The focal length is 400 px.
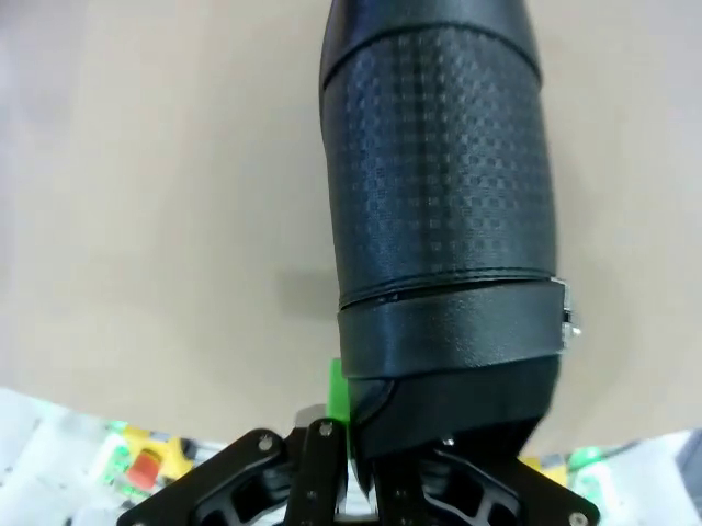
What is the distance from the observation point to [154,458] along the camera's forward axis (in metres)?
0.412

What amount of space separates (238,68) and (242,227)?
82mm

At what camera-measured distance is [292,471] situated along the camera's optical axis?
3.82 inches

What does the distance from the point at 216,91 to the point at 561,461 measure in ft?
1.647

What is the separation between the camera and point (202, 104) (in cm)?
17.8

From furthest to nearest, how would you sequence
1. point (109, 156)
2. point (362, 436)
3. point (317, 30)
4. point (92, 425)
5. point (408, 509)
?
point (92, 425) → point (109, 156) → point (317, 30) → point (362, 436) → point (408, 509)

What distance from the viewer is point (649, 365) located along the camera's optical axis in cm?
22.8

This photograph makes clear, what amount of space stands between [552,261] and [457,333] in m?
0.035

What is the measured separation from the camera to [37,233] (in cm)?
21.4

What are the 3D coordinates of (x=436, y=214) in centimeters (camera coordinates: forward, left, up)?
(9.2, -2.0, 1.4)

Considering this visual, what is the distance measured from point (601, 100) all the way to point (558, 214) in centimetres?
6.6

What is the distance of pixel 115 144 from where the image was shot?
0.187 metres

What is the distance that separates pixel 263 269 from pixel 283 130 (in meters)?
0.075

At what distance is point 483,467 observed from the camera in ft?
0.289

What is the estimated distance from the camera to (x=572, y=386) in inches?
9.32

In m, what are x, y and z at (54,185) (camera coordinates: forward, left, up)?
(0.199, 0.187, 0.055)

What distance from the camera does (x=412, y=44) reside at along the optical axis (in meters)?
0.089

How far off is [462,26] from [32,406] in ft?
2.223

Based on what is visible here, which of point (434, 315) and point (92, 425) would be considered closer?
point (434, 315)

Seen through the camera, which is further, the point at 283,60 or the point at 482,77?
the point at 283,60

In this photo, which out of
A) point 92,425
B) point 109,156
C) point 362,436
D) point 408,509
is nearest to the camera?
point 408,509

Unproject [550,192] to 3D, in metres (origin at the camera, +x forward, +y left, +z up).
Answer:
(0.099, -0.055, 0.022)
